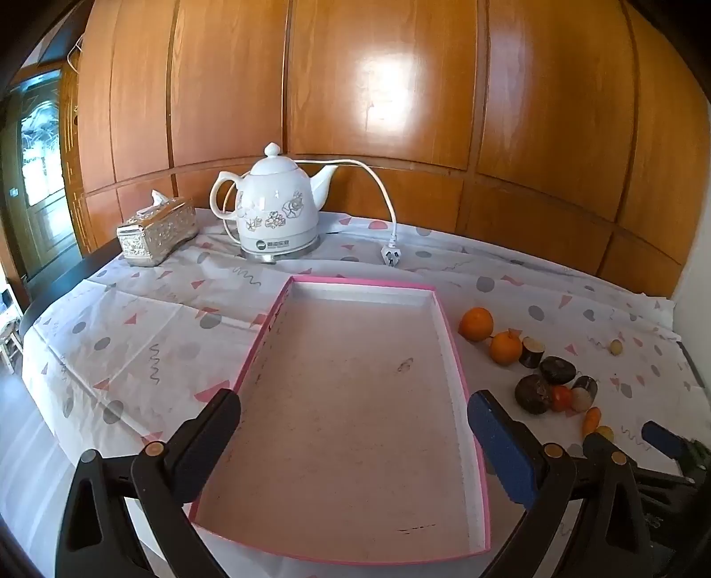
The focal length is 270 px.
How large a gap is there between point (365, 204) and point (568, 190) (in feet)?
1.455

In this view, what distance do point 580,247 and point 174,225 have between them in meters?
0.894

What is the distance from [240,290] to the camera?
363 mm

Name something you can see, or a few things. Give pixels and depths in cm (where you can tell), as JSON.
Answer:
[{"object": "silver tissue box", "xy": [158, 231], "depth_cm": 43.2}, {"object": "shallow pink box", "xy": [458, 356]}, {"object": "white floral kettle", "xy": [278, 209], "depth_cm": 39.7}]

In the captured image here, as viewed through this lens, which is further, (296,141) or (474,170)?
(296,141)

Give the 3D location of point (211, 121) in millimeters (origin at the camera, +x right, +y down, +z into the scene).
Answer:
(-343, -459, 480)

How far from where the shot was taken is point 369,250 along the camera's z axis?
0.480 metres

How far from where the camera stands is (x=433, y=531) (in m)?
0.135

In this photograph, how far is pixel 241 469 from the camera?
0.553ft

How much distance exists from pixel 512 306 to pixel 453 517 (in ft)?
1.074

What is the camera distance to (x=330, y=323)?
1.024ft

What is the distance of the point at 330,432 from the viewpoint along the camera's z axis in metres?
0.204

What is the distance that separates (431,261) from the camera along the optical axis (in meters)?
0.465

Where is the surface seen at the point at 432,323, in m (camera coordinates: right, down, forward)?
(0.095, 0.016, 0.319)

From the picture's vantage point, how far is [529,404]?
0.708ft

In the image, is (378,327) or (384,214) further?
(384,214)
